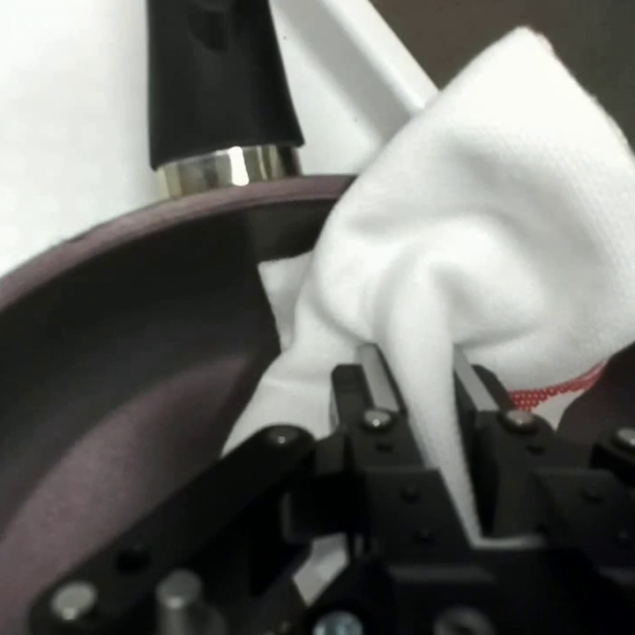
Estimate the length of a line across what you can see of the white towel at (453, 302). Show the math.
Actual size ~ 7.3 cm
Edges: (340, 201), (547, 386)
Size in the image = sqrt((547 - 340)**2 + (386 - 201)**2) = 278 px
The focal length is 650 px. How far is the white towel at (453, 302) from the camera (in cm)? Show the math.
Depth = focal length * actual size / size in the image = 650 * 7.3 / 278 = 17.1 cm
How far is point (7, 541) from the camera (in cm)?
19.6
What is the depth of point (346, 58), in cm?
23.0
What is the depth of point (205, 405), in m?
0.211
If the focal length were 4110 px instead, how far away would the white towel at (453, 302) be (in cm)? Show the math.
Depth = focal length * actual size / size in the image = 4110 * 7.3 / 278 = 107.9 cm
